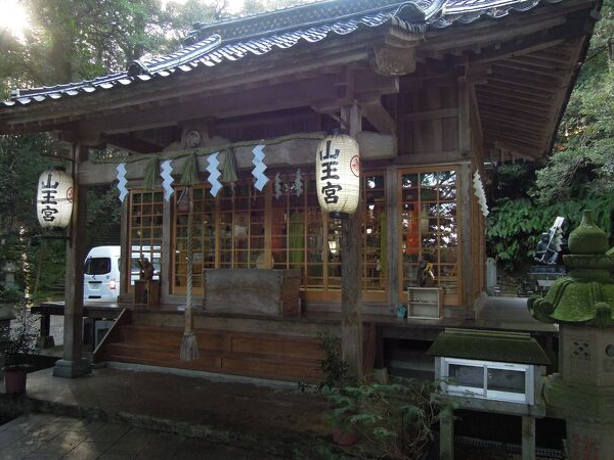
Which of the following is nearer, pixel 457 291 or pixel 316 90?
pixel 316 90

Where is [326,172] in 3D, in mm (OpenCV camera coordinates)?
(212, -618, 4635)

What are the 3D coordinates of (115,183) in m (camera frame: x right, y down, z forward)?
(-2.98, -0.72, 6.66)

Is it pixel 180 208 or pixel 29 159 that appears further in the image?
pixel 29 159

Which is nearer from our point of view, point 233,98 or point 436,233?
point 233,98

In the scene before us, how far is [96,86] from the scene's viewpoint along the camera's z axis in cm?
571

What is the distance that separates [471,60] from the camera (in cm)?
578

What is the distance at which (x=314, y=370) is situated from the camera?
6243 mm

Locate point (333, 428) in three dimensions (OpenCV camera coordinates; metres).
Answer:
(0.28, 2.15, 4.68)

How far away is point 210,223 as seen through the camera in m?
8.96

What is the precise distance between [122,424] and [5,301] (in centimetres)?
1285

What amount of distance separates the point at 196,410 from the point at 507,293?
17.6m

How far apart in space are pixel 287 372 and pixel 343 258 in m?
2.49

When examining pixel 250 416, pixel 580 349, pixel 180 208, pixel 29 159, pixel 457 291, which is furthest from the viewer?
pixel 29 159

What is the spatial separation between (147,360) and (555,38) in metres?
7.41

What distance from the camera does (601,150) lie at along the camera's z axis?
48.0 ft

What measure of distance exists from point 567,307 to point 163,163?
16.7 feet

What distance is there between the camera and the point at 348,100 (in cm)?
484

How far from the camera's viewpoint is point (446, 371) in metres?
3.94

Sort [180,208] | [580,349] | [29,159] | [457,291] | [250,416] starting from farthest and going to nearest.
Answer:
[29,159] > [180,208] > [457,291] > [250,416] > [580,349]

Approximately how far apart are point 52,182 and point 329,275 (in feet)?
15.6

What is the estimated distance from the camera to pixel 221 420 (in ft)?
16.6

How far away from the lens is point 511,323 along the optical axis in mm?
6461
